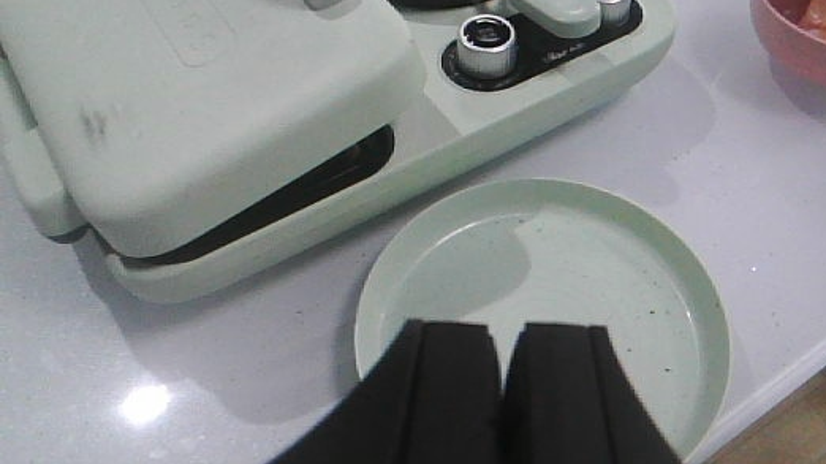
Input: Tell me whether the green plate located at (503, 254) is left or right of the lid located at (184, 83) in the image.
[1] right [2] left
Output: [1]
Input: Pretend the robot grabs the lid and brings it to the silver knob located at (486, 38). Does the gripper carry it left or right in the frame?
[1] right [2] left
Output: [1]
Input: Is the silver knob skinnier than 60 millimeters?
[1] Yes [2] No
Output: [1]
